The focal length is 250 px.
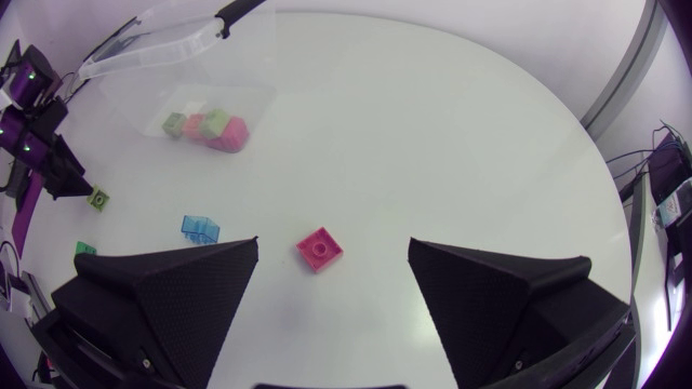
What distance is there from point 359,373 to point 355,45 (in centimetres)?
52.5

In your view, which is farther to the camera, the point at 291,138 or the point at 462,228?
the point at 291,138

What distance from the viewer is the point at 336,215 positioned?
261 millimetres

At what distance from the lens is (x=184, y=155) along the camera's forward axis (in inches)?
11.99

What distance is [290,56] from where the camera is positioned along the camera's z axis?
0.42m

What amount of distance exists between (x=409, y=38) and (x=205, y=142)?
46.7 cm

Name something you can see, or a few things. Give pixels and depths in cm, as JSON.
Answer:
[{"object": "red brick", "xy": [320, 249], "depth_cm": 22.7}]

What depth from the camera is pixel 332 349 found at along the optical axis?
191 mm

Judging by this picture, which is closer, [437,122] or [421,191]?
[421,191]

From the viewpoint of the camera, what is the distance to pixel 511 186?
0.28m

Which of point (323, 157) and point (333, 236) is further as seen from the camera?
point (323, 157)

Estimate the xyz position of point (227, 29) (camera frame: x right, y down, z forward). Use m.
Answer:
(-0.090, -0.126, 0.161)

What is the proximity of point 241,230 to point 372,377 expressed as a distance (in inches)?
8.03

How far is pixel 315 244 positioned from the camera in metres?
0.22

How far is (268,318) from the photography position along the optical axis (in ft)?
0.67

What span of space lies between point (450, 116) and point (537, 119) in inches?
8.76

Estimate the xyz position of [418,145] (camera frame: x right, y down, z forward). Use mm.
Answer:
(109, -49, 309)

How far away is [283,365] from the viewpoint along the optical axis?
0.594ft
